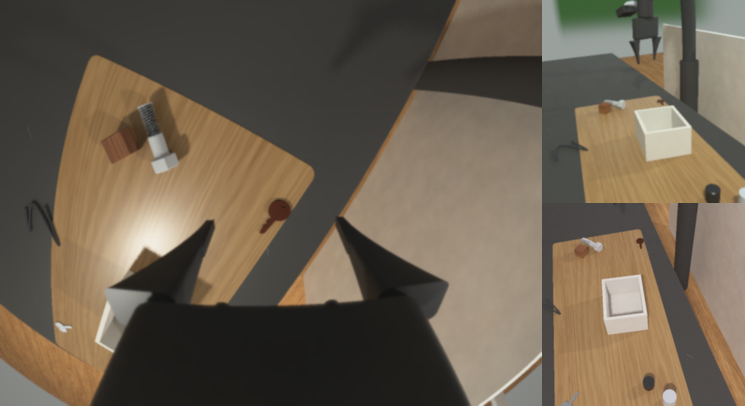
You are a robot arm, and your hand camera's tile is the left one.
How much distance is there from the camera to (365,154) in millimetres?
259

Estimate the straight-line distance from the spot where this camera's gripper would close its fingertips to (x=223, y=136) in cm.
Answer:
13.5

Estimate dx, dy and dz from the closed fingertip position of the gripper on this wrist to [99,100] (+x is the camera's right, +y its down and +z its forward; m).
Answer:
(-0.186, -0.121, 0.087)

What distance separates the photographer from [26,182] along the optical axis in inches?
11.12

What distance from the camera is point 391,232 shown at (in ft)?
2.450

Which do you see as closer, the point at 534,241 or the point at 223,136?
the point at 223,136

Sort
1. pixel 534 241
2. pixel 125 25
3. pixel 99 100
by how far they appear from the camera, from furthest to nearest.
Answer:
1. pixel 534 241
2. pixel 99 100
3. pixel 125 25

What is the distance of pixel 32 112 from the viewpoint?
0.243 m

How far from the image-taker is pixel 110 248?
31.7cm

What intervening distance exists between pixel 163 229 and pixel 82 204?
4.63 inches

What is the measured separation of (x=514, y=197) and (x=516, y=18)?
1.814ft

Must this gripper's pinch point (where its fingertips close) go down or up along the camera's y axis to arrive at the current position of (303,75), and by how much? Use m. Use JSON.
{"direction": "up", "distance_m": 0.127}

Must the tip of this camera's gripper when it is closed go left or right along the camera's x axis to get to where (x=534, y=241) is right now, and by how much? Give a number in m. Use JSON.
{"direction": "right", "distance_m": 0.434}

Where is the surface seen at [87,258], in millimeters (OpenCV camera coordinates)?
(-261, 79, 326)

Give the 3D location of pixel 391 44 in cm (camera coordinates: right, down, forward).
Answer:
(11.5, -15.1, 21.4)

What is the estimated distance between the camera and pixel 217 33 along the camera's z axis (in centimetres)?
21.7

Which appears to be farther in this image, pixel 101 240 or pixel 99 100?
pixel 101 240

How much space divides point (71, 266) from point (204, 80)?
0.338 meters

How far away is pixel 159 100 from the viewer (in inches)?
9.54

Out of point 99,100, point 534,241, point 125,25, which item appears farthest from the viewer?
point 534,241

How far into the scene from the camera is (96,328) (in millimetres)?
393

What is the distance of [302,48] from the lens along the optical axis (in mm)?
221

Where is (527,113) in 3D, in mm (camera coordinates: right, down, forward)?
(541, -190, 378)

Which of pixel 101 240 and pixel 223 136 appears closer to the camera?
pixel 223 136

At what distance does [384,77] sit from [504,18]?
757 mm

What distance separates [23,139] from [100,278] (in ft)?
0.750

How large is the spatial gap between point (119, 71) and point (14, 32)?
20.7cm
